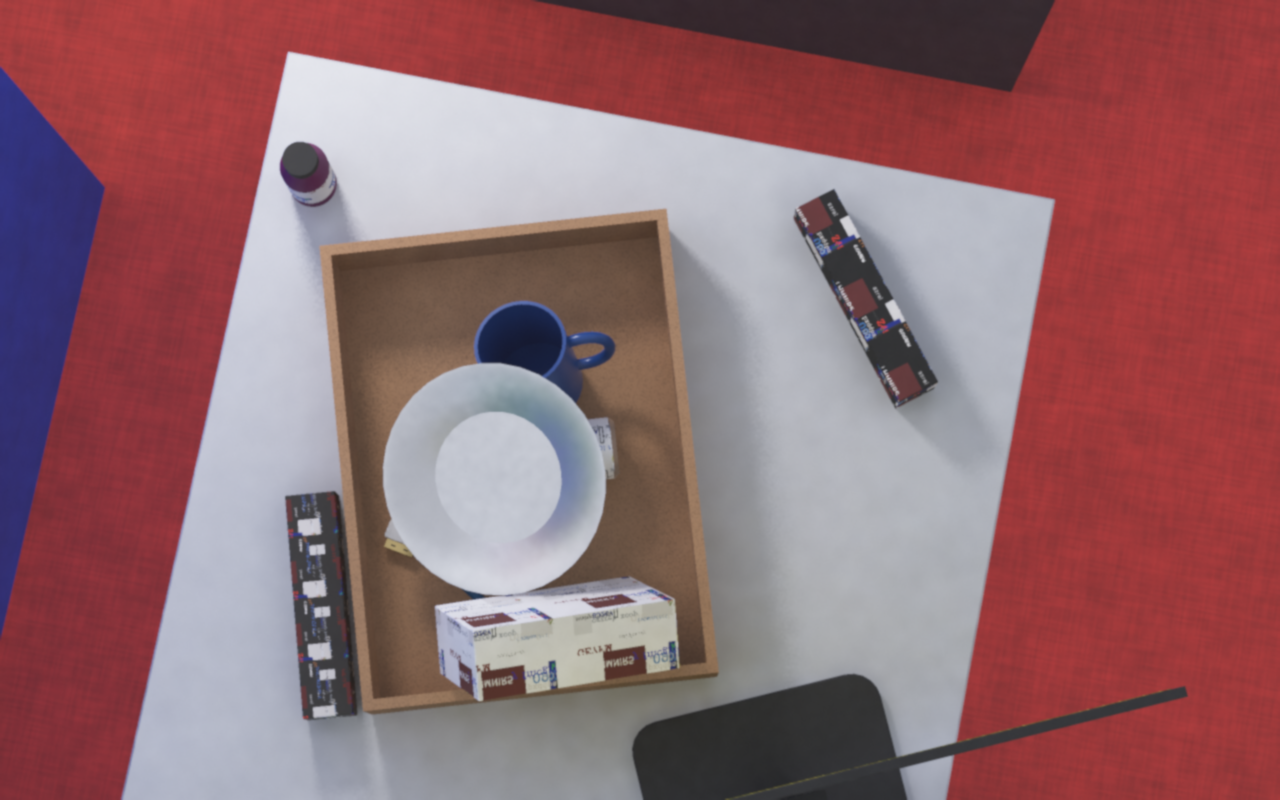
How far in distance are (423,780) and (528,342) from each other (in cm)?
39.1

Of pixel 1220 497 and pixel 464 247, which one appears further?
pixel 1220 497

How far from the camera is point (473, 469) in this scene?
2433 mm

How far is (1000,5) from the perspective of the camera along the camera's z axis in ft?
10.295

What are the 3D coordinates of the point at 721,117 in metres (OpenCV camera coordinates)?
(0.099, -0.342, 3.465)

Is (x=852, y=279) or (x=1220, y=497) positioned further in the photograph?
(x=1220, y=497)

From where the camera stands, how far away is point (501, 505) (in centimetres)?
243.0

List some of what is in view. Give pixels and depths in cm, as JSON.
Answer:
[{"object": "plate", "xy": [494, 479], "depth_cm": 242.9}]

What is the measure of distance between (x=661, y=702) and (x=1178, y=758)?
1.078 metres

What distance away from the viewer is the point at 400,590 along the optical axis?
248.7 centimetres

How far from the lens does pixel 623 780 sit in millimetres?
2465

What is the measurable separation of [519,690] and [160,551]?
1.160 metres

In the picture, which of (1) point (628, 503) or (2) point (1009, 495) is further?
(2) point (1009, 495)

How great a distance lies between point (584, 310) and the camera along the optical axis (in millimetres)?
2523

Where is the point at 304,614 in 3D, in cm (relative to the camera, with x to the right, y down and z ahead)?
(-28.7, 18.4, 245.1)

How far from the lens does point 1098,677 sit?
336.3 cm

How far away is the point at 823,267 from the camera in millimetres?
2507

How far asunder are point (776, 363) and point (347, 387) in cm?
37.6
